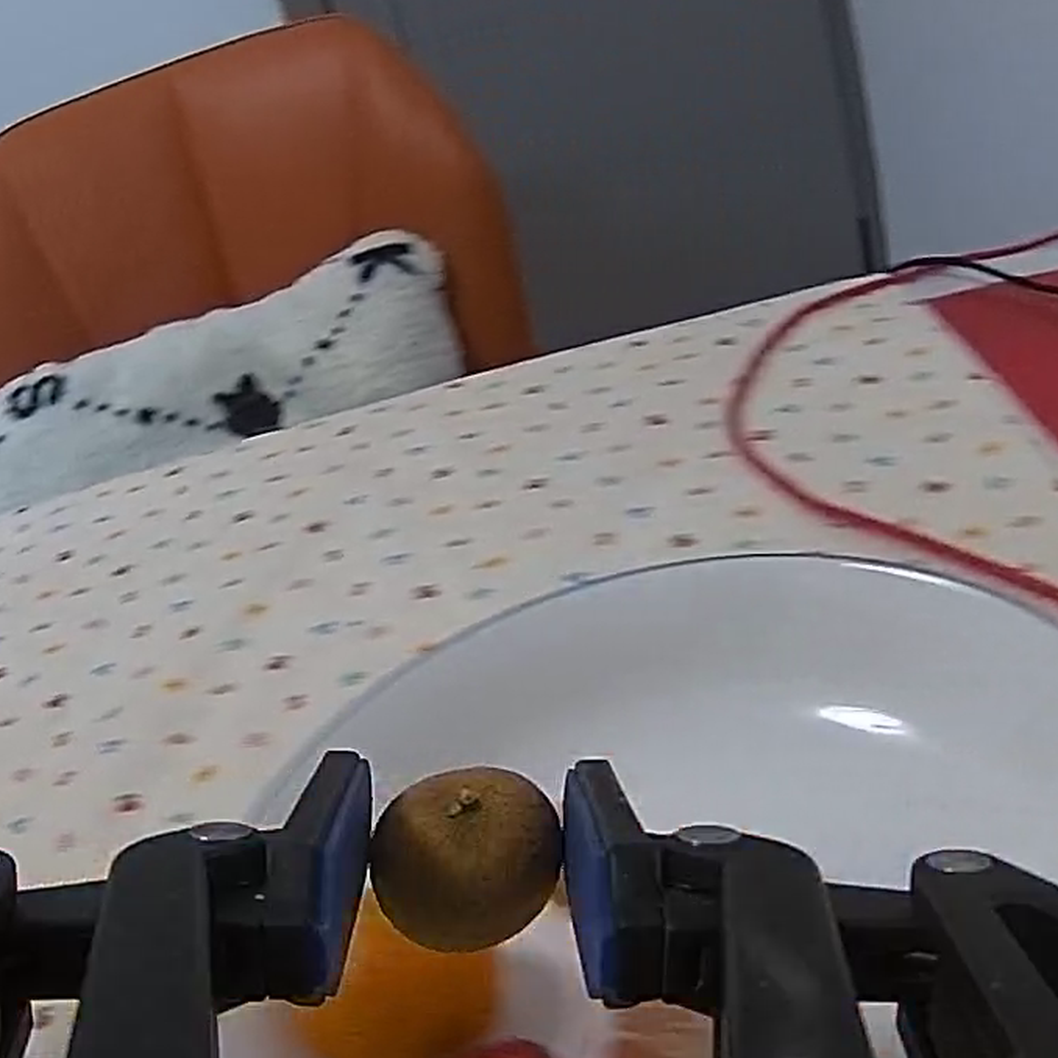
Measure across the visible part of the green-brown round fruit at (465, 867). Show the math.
Real size: about 2.1 cm
Edges: (465, 770), (465, 951)
Apparent size = 951 - 770 = 181 px
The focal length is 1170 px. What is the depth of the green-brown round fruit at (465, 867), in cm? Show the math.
Depth = focal length * real size / apparent size = 1170 * 2.1 / 181 = 13.6 cm
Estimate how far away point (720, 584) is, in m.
0.297
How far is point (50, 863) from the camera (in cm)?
32.0
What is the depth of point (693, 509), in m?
0.399
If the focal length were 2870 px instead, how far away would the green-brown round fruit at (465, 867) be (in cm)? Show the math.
Depth = focal length * real size / apparent size = 2870 * 2.1 / 181 = 33.3 cm
